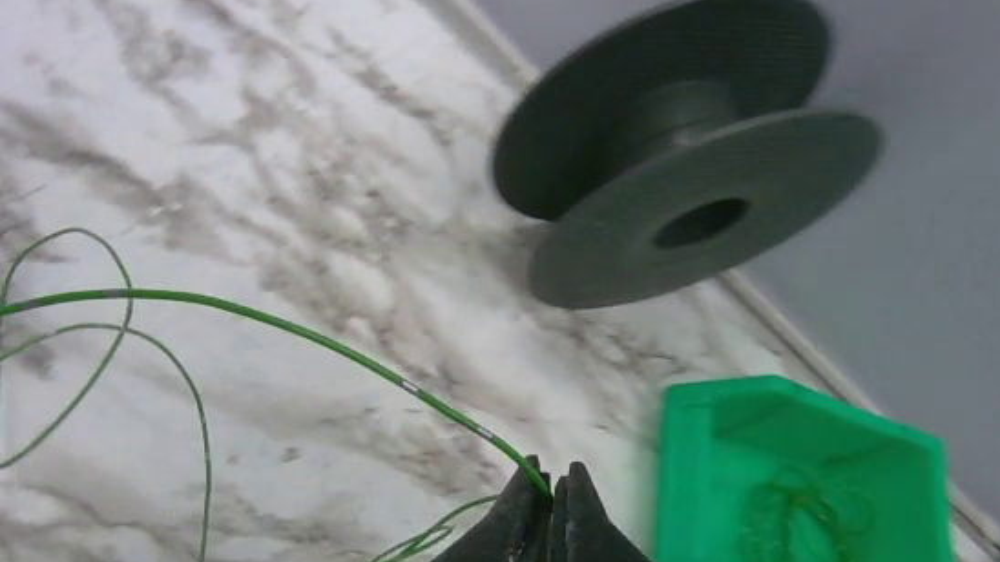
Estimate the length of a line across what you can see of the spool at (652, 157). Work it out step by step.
True size ≈ 18.3 cm
Edge pixels: (531, 215), (821, 77)
Apparent size = √((821 - 531)² + (215 - 77)²) = 321 px
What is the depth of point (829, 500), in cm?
49.6
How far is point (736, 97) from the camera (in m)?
0.376
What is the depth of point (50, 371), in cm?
30.7
